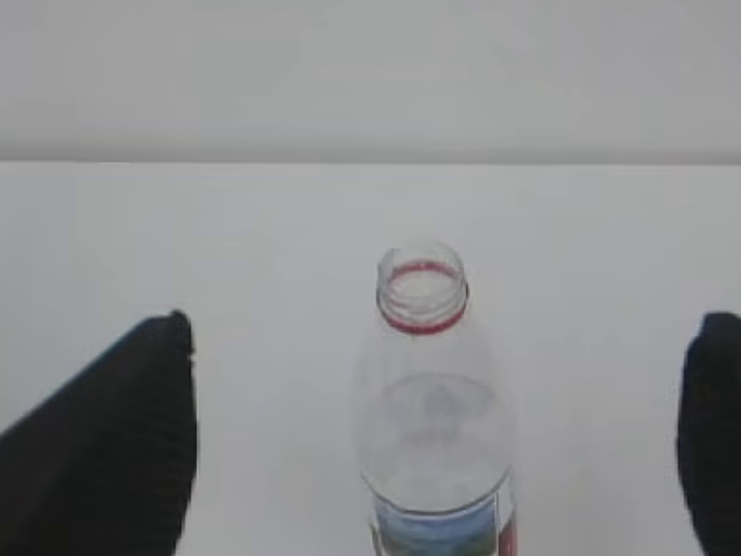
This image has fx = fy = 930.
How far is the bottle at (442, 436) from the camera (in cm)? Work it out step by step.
True span ~ 5.8 cm
Edge pixels: (359, 439), (513, 434)
Span in pixels = sqrt((513 - 359)**2 + (439 - 434)**2) = 154 px
Distance = focal length * true span / span in pixels = 930 * 5.8 / 154 = 35.0 cm
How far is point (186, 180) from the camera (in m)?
0.67
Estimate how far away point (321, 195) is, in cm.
64.7
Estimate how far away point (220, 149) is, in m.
0.71
